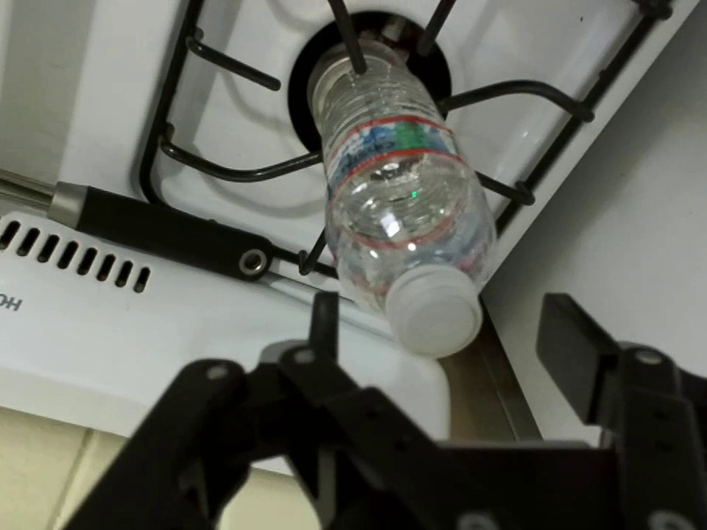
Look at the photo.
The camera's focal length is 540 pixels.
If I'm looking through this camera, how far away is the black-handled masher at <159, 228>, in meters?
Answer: ~0.318 m
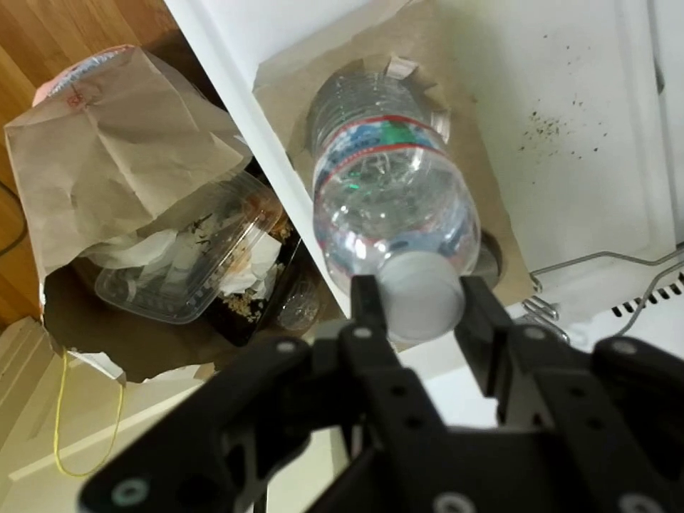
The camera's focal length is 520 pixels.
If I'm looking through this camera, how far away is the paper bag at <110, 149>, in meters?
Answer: ~0.556 m
